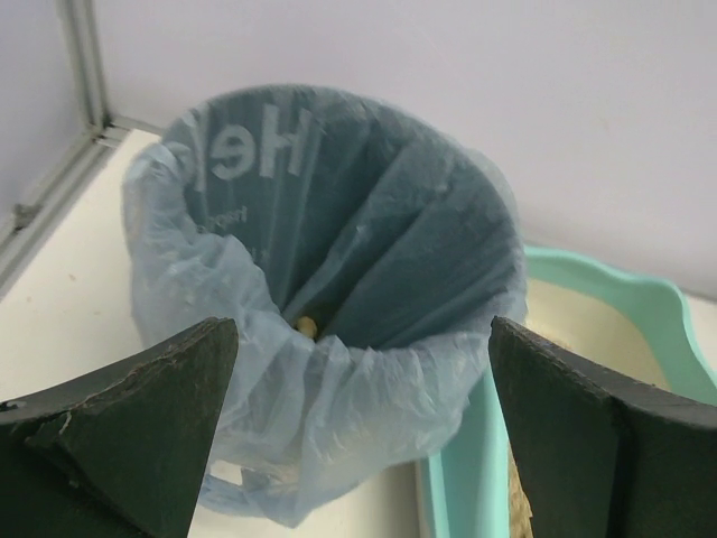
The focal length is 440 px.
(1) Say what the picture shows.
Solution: Two dark gripper fingers are in front of a round bin lined with a grey plastic bag, with a teal container beside it on a pale surface.
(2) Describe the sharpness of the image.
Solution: Somewhat soft, with a blurry background
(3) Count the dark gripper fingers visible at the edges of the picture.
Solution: Two
(4) how far forward along the approach axis is the lined bin located at (224, 280) relative to the finger tips
Give it in mm. No need to be exact. Just the number.
Solution: 45
(5) left or right of the jaws: the lined bin located at (224, 280)
Solution: left
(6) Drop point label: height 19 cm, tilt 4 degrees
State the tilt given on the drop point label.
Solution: The tilt is 4 degrees.
